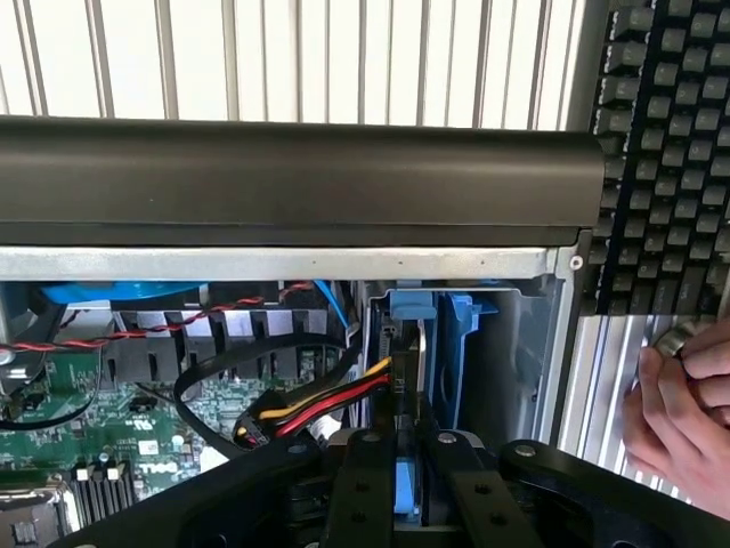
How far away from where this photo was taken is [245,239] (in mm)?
142

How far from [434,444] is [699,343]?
1.108 feet

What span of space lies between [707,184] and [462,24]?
20.0cm

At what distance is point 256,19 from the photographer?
282 millimetres

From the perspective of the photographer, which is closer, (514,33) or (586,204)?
(586,204)

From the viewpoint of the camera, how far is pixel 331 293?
21.1 cm

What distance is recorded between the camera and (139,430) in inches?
12.84

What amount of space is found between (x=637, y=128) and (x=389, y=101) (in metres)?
0.163

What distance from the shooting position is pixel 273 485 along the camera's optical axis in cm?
9.4

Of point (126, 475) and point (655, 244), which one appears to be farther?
point (126, 475)

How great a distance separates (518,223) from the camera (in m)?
0.148

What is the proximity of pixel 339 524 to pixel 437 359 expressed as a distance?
164 millimetres

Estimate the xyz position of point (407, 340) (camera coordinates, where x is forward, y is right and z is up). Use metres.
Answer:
(0.178, 0.017, -0.025)

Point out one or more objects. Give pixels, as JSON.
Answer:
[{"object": "disk", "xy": [407, 501]}]

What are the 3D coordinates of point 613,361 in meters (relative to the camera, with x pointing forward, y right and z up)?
(0.376, 0.210, -0.070)

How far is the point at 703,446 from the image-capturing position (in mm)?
323

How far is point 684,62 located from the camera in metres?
0.275

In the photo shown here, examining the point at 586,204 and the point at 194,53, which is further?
the point at 194,53
